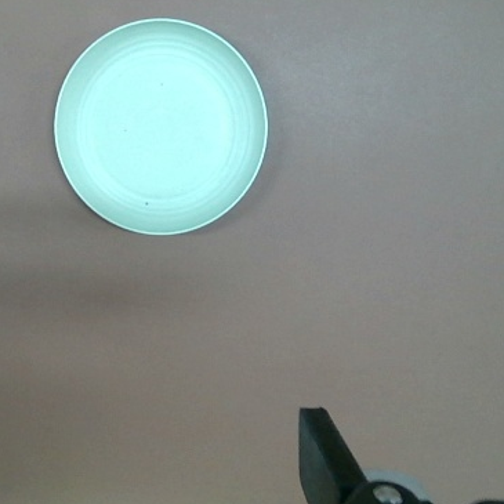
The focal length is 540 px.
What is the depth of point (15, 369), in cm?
63.2
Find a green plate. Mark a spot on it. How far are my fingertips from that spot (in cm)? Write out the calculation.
Where the fingertips would meet: pixel (142, 420), depth ≈ 16.4 cm
Green plate: pixel (159, 126), depth ≈ 57.7 cm
Ahead = object depth - fingertip depth = 57.7 - 16.4 = 41.3 cm
Right of the fingertips ≈ -0.8 cm
Down from the fingertips ≈ -16.7 cm
Distance = sqrt(ahead^2 + right^2 + down^2) = sqrt(41.3^2 + (-0.8)^2 + (-16.7)^2) = 44.6 cm
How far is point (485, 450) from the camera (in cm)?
62.5
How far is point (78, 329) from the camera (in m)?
0.62
